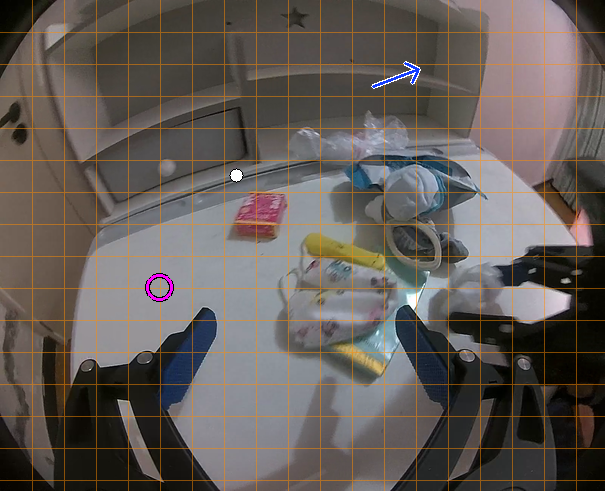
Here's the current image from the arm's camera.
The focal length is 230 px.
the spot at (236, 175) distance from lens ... 30.1 cm.
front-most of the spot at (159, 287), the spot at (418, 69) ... The spot at (159, 287).
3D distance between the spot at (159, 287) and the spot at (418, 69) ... 65.8 cm.
